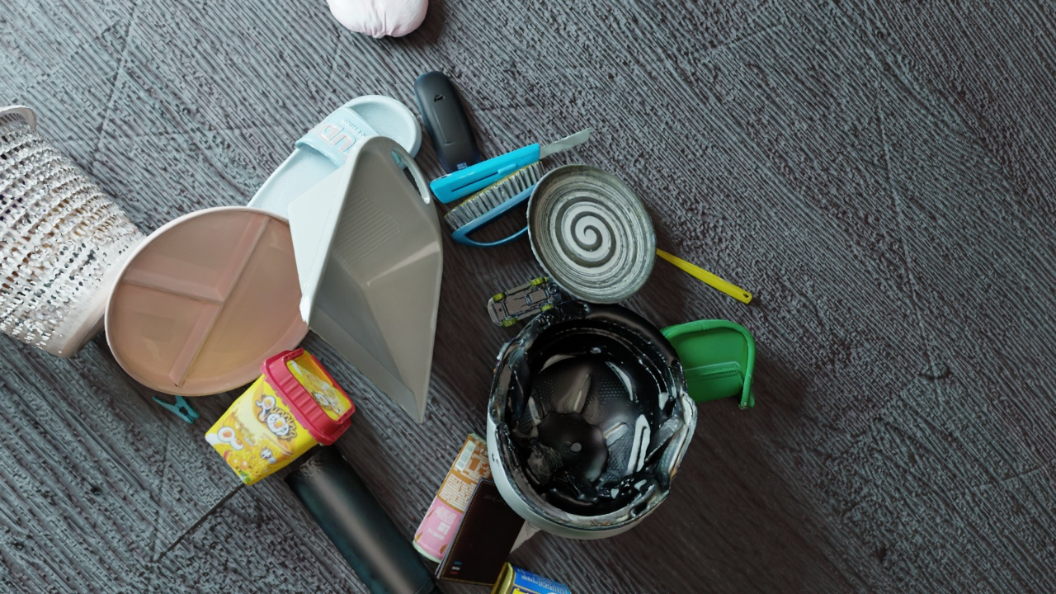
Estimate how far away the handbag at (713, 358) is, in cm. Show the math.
Opposite edges: (664, 336), (753, 336)
Actual span parallel to the image plane: about 11.0 cm
Span in pixels = 753 - 664 = 89 px
Focal length: about 760 px
Distance from the camera = focal length * actual span / span in pixels = 760 * 11.0 / 89 = 93.9 cm
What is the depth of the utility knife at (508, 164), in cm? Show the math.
Opposite edges: (434, 193), (589, 136)
Actual span parallel to the image plane: about 20.4 cm
Span in pixels = sqrt((589 - 434)^2 + (193 - 136)^2) = 165 px
Distance from the camera = focal length * actual span / span in pixels = 760 * 20.4 / 165 = 94.0 cm
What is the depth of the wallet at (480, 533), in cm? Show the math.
Opposite edges: (492, 480), (444, 580)
Actual span parallel to the image plane: about 12.8 cm
Span in pixels = sqrt((492 - 444)^2 + (580 - 480)^2) = 111 px
Distance from the camera = focal length * actual span / span in pixels = 760 * 12.8 / 111 = 87.6 cm
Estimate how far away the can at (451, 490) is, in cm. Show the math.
Opposite edges: (485, 442), (424, 556)
Actual span parallel to the image plane: about 15.3 cm
Span in pixels = sqrt((485 - 424)^2 + (556 - 442)^2) = 129 px
Distance from the camera = focal length * actual span / span in pixels = 760 * 15.3 / 129 = 90.1 cm
